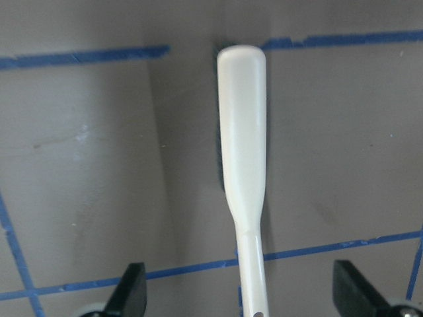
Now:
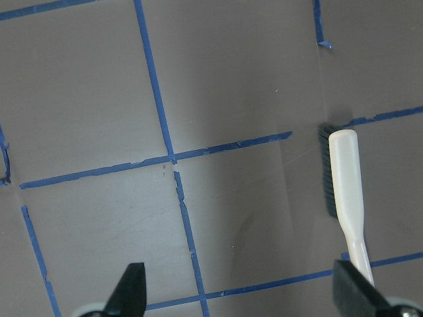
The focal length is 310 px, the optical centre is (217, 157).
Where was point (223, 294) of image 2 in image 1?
[64, 290]
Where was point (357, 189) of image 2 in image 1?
[259, 152]
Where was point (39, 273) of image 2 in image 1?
out of view
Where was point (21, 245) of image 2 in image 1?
out of view
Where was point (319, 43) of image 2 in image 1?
out of view
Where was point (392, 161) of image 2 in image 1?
[322, 115]
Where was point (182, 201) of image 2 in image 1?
out of view
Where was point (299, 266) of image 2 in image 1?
[177, 255]
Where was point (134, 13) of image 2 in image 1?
out of view
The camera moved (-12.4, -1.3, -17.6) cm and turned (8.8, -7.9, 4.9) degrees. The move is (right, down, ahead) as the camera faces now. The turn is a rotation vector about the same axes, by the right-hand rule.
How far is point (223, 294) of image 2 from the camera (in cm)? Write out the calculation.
Match in image 1: (64, 290)
Lens distortion: small
Corrected for the turn = (64, 290) rotated by (-8.8, 7.9, -4.9) degrees = (118, 353)
Shift in x = 118 - 223 = -105 px
Pixels from centre = 118 - 217 = -99 px
Depth = (focal length * move right - pixels from centre * move ahead) / shift = (310 * (-12.4) - (-99) * (-17.6)) / (-105) = (-3844 - 1742.4) / (-105) = -5586.4 / (-105) = 53.2 cm
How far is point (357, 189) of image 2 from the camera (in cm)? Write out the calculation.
Match in image 1: (259, 152)
Lens distortion: small
Corrected for the turn = (259, 152) rotated by (-8.8, 7.9, -4.9) degrees = (306, 195)
Shift in x = 306 - 357 = -51 px
Pixels from centre = 306 - 217 = 89 px
Depth = (focal length * move right - pixels from centre * move ahead) / shift = (310 * (-12.4) - 89 * (-17.6)) / (-51) = (-3844 - (-1566.4)) / (-51) = -2277.6 / (-51) = 44.7 cm
